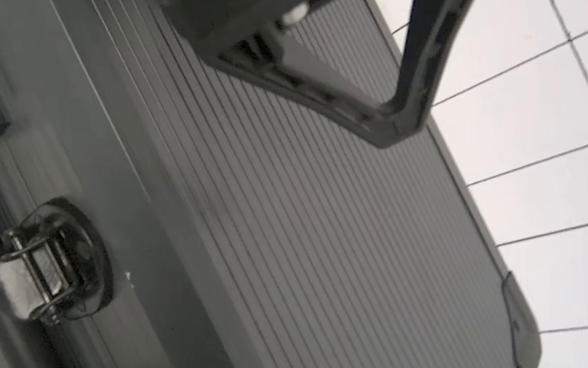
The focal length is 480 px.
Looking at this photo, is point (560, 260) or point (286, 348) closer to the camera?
point (286, 348)

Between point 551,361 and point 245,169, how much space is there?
0.413 m

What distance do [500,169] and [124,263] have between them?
40.5 centimetres

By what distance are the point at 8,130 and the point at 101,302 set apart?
0.058m

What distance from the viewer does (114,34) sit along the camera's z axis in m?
0.135

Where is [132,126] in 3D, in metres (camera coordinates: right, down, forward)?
(-0.046, -0.015, 0.130)

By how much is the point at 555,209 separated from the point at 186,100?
0.390m

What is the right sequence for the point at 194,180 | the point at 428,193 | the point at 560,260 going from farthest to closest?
1. the point at 560,260
2. the point at 428,193
3. the point at 194,180

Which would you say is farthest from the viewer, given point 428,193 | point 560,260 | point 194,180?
point 560,260

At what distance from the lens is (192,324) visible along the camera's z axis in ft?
0.426

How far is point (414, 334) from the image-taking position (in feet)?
0.673

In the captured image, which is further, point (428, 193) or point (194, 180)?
point (428, 193)

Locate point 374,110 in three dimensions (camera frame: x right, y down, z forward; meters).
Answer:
(0.021, -0.019, 0.141)

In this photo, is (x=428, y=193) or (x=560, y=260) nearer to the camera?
(x=428, y=193)

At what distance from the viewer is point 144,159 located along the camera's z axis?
0.425ft

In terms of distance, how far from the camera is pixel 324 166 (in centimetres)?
19.3

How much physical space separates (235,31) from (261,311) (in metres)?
0.083

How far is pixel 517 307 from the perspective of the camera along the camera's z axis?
28.0cm

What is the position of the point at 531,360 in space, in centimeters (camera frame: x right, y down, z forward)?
(11.8, 8.4, 27.1)

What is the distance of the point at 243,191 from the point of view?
0.511ft

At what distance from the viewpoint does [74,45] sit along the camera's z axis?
12.3 centimetres

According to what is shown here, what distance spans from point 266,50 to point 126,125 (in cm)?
4.7

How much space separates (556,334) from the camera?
1.509 feet
